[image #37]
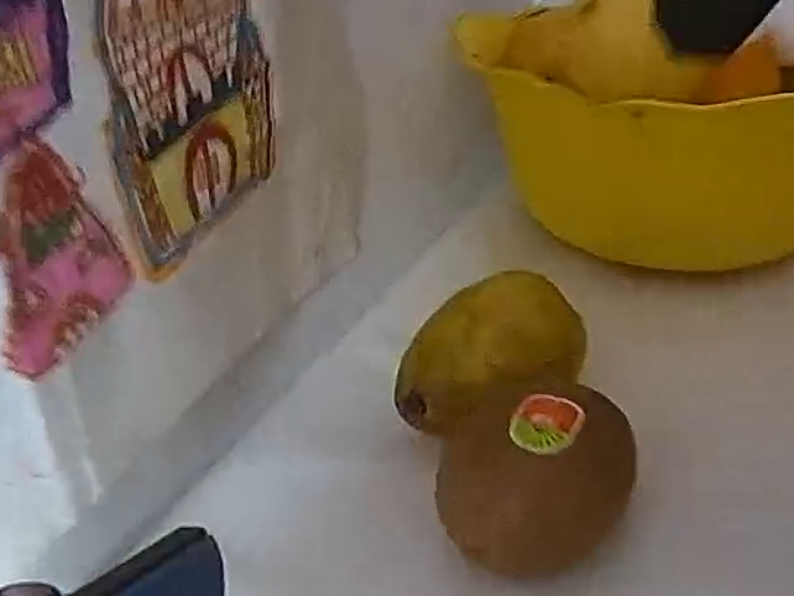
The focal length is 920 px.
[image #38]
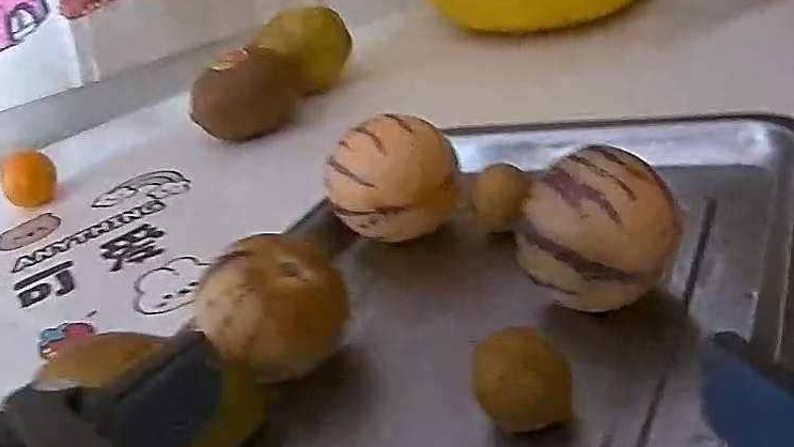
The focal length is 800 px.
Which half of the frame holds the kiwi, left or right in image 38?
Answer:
Left.
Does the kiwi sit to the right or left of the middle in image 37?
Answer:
Right.
